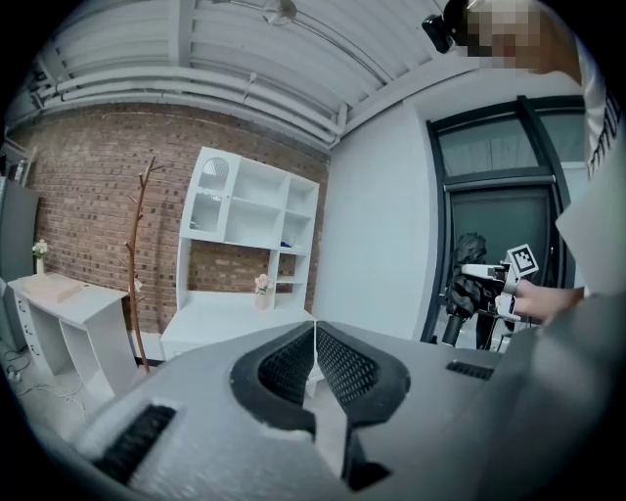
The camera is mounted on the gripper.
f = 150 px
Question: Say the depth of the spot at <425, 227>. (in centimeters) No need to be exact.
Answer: 77

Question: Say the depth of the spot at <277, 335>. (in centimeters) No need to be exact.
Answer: 9

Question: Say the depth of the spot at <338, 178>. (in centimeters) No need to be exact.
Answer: 152

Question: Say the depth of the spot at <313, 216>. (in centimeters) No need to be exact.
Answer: 128

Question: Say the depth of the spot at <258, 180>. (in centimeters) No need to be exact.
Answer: 121

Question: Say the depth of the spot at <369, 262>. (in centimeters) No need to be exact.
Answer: 111

